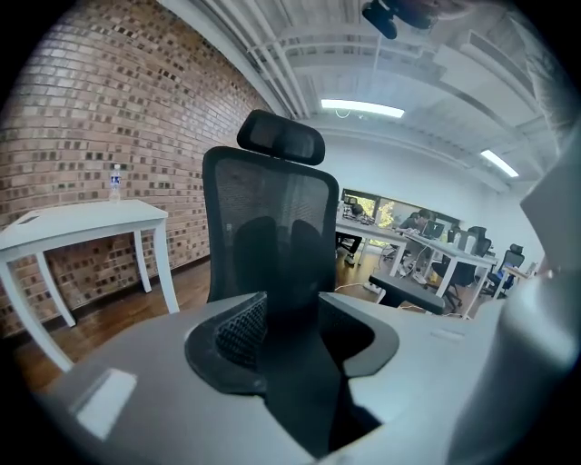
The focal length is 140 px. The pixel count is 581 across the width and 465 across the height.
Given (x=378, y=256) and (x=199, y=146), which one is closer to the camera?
(x=199, y=146)

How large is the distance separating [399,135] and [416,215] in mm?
1558

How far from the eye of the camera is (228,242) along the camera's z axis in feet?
1.188

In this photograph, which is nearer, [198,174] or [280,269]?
[280,269]

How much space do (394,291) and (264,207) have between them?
1.548 feet

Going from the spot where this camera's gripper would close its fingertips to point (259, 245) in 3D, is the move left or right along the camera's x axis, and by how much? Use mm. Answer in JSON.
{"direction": "left", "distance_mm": 108}

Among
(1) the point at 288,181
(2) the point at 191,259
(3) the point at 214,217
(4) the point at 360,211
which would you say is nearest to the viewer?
(3) the point at 214,217

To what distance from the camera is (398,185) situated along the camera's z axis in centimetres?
269.9

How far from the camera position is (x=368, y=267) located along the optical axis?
2.161 meters

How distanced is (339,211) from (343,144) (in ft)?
8.140

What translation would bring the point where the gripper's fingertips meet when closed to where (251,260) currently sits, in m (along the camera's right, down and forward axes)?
(-0.130, 0.039, 0.280)

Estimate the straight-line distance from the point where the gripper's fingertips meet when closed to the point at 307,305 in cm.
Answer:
44.7

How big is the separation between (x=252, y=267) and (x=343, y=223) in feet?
3.269

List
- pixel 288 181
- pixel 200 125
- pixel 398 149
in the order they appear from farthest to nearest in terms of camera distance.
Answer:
pixel 398 149 → pixel 200 125 → pixel 288 181

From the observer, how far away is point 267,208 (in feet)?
1.435

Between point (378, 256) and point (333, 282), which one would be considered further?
point (378, 256)

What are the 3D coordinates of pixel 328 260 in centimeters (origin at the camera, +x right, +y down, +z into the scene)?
(13.6, 11.8, 50.2)

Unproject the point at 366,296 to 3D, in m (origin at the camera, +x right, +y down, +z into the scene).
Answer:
(0.841, 0.769, 1.355)

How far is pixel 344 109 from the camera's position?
197.2cm

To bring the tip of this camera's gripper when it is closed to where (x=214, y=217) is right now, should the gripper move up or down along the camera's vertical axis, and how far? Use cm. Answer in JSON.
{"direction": "up", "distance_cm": 8.6}

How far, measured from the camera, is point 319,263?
488 millimetres

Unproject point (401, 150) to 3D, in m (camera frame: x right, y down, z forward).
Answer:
(2.583, -1.863, 2.455)

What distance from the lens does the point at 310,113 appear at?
2.279 m

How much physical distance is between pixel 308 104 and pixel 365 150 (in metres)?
1.648

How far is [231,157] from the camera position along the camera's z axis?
1.308 feet

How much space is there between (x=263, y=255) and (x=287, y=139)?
44.3cm

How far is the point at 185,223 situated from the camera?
1147 millimetres
